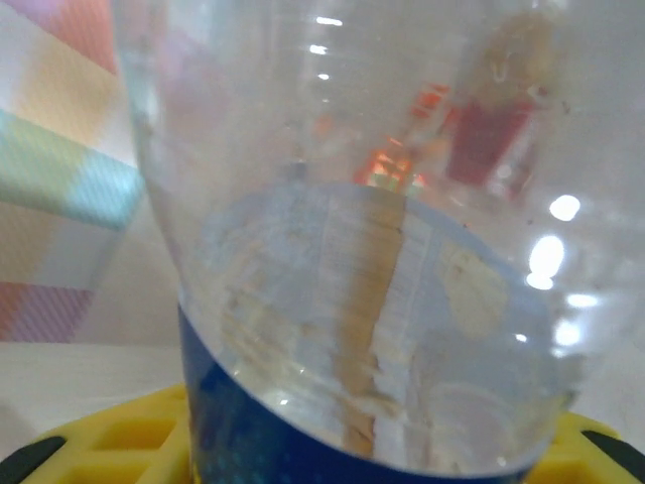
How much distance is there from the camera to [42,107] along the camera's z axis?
405 mm

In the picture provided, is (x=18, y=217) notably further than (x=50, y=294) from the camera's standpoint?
No

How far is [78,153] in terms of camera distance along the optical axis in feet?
1.475

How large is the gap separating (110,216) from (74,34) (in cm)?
21.1

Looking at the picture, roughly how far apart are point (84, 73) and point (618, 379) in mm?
564

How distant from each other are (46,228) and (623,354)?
0.568m

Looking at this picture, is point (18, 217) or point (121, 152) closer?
point (18, 217)

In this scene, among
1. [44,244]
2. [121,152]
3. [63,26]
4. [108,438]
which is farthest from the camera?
[121,152]

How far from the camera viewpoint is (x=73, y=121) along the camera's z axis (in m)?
0.433

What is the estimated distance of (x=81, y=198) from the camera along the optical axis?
1.548ft

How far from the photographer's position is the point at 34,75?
0.389 meters

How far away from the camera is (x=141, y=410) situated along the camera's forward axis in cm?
7.0

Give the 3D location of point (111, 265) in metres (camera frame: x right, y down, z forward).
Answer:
(-0.274, 0.030, 0.524)

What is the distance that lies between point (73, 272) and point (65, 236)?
5.3 centimetres

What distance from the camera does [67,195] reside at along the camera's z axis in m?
0.457

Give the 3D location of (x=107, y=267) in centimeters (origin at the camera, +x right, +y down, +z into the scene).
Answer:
(-28.0, 3.3, 52.6)

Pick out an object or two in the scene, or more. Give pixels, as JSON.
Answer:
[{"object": "clear blue-labelled bottle", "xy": [383, 303]}]

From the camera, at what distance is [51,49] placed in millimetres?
392
